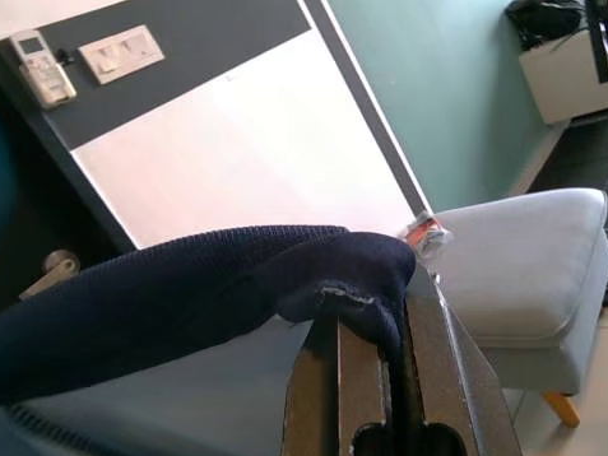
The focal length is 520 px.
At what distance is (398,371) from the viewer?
0.08 m

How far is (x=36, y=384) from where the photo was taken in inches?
5.27

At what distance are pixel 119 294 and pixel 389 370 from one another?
0.06 m

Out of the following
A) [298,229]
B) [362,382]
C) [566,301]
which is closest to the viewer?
[362,382]

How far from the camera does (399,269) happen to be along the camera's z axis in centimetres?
8.6

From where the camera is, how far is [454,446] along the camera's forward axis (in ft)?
0.22

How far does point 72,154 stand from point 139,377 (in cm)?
93.1

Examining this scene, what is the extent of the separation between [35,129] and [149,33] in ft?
1.05

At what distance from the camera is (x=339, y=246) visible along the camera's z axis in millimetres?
90

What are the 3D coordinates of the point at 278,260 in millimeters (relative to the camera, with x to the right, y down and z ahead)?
(-5, 6, 97)

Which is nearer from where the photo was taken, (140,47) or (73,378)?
(73,378)

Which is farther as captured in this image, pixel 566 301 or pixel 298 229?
pixel 566 301

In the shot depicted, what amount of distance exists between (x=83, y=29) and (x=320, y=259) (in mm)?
1079

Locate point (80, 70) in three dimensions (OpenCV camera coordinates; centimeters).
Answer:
(-42.2, -30.0, 98.8)

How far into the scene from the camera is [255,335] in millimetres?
109

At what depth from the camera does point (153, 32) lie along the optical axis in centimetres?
109.5

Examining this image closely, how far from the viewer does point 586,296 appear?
96.1 cm

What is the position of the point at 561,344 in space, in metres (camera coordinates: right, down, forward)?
(0.433, 0.196, 0.856)

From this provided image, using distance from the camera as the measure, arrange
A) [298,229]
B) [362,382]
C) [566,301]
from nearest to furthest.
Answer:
1. [362,382]
2. [298,229]
3. [566,301]

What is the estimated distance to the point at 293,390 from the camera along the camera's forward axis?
0.241 ft

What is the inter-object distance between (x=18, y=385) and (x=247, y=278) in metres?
0.07

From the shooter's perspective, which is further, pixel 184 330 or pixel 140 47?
pixel 140 47
